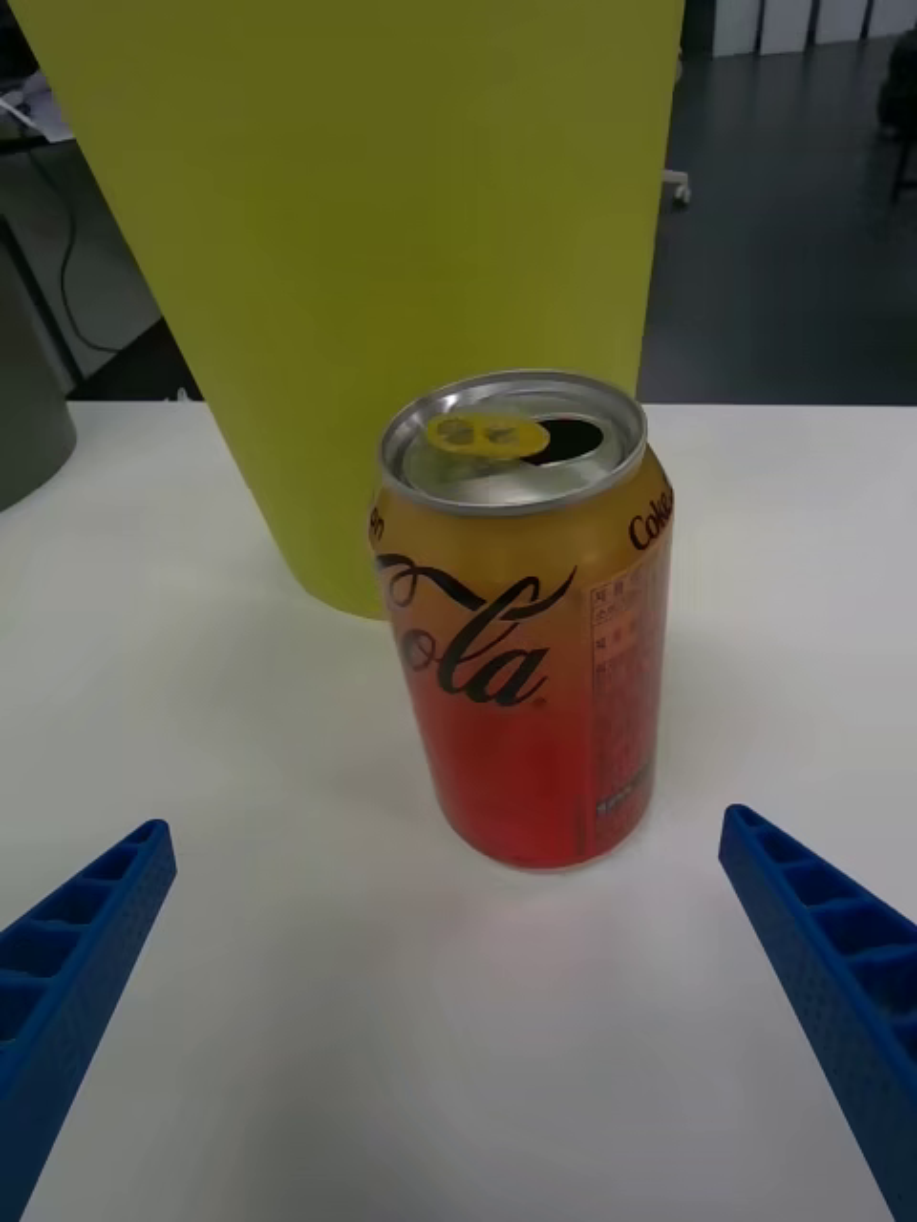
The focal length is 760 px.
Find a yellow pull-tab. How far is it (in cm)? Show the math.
Position in the image: (478, 434)
Edge pixels: (426, 431), (548, 440)
Size in pixels = √((548 − 426)² + (440 − 431)²) = 122 px
Actual size ≈ 2.4 cm
Depth = focal length × actual size / size in pixels = 760 × 2.4 / 122 = 15.0 cm
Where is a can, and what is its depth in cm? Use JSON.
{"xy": [530, 634], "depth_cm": 14.4}
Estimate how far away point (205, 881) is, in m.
0.218
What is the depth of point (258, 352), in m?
0.224
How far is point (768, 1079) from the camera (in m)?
0.161
